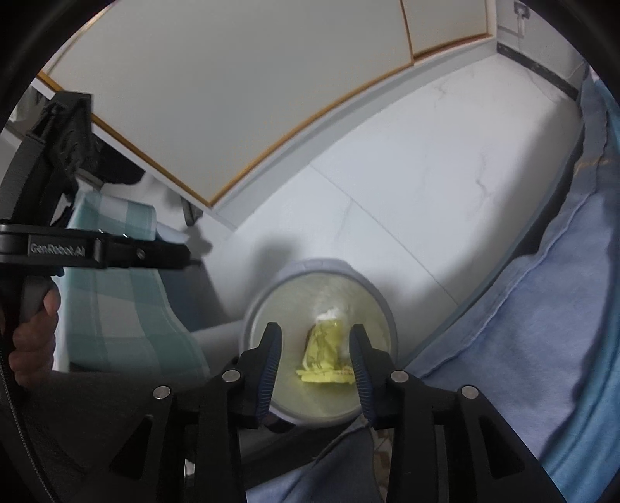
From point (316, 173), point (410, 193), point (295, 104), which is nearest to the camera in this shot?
point (295, 104)

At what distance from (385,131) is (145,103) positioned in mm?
636

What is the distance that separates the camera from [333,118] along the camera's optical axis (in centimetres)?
57.3

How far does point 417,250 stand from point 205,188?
52.3 centimetres

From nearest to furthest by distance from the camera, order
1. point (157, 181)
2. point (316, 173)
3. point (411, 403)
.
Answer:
point (411, 403) → point (316, 173) → point (157, 181)

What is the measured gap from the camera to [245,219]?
0.684m

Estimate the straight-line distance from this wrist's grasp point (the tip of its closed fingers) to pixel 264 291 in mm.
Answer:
203

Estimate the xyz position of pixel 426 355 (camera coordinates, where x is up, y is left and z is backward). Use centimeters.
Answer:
(-5.7, -7.2, -13.9)

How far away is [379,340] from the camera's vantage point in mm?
297

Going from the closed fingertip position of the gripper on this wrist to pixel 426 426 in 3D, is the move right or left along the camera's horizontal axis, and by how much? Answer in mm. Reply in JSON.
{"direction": "right", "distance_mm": 31}

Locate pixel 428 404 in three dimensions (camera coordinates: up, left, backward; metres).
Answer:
(-0.044, -0.036, -0.062)

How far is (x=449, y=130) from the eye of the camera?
54.9cm

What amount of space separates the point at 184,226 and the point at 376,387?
0.876 meters

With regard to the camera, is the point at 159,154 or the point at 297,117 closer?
the point at 159,154

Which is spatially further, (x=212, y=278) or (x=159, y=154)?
(x=212, y=278)

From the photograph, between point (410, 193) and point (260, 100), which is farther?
point (410, 193)

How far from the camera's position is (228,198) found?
57.7 centimetres

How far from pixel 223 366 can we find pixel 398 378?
1.402 feet

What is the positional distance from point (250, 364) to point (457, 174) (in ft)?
2.120

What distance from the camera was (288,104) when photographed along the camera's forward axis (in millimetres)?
466

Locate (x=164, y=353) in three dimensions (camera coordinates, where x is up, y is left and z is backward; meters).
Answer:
(-0.124, 0.223, -0.285)

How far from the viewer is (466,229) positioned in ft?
1.563

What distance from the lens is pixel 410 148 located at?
57.5cm

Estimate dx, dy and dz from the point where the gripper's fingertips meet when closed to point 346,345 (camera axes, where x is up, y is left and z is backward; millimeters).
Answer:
(-100, -52, -283)

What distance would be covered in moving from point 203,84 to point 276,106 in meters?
0.186

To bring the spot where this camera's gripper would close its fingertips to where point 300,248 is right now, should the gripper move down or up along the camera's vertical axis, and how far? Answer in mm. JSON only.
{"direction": "up", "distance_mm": 88}

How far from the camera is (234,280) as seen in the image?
2.119 feet
